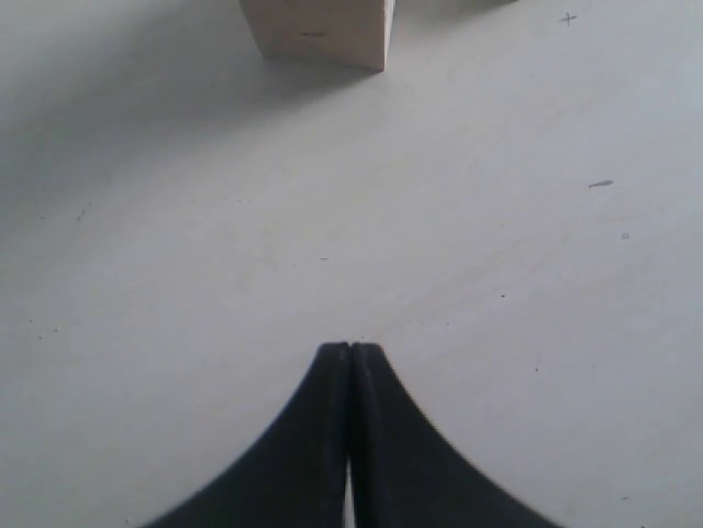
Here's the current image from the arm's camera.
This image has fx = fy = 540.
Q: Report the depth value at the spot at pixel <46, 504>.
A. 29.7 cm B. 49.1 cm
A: A
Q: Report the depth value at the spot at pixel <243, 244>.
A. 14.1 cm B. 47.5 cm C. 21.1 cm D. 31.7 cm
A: D
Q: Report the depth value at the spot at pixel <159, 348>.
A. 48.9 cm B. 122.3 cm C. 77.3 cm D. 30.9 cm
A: D
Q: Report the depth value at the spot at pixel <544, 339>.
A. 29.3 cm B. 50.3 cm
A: A
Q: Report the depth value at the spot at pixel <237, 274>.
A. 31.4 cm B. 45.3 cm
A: A
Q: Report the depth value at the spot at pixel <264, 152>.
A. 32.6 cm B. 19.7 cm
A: A
